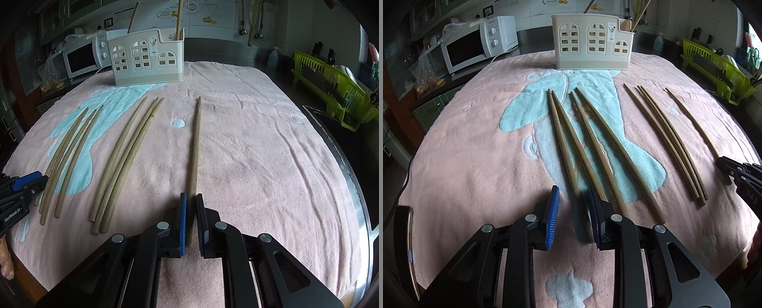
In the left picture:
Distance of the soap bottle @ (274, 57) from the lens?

Its depth is about 0.659 metres.

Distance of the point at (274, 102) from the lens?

Its depth is about 0.260 metres.

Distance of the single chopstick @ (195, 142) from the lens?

Its depth is about 0.174 metres.

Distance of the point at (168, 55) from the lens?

Its depth is about 0.268 metres.

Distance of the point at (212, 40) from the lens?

Its depth is about 0.773 metres.

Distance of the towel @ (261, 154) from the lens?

Its depth is about 0.164 metres.

